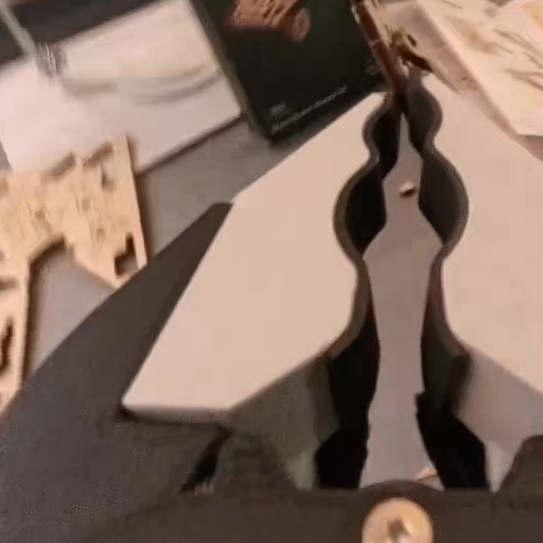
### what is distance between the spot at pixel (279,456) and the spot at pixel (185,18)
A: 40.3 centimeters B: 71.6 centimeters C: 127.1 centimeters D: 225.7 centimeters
A

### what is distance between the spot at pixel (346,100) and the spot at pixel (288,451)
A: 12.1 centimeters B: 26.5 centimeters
B

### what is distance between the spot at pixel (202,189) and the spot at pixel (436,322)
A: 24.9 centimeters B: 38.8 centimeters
A

